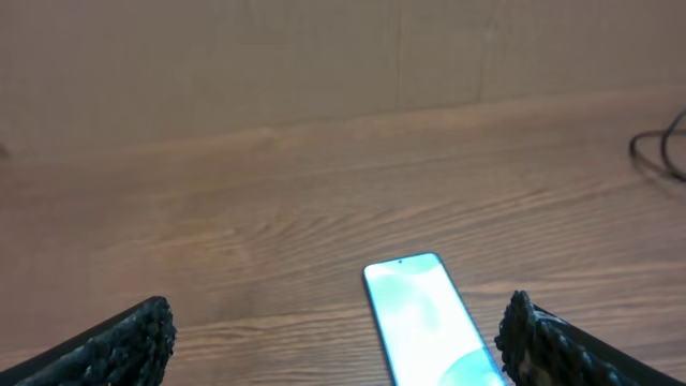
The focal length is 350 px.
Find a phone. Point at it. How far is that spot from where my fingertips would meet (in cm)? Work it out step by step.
Where the fingertips would meet: pixel (340, 316), depth ≈ 9.5 cm
Phone: pixel (436, 350), depth ≈ 26.4 cm
Ahead = object depth − fingertip depth = 26.4 − 9.5 = 16.9 cm
Right of the fingertips ≈ 7.2 cm
Down from the fingertips ≈ 8.5 cm
Total distance = √(ahead² + right² + down²) = √(16.9² + 7.2² + 8.5²) = 20.2 cm
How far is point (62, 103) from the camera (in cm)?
54.7
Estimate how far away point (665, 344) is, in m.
0.26
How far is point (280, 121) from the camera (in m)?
0.60
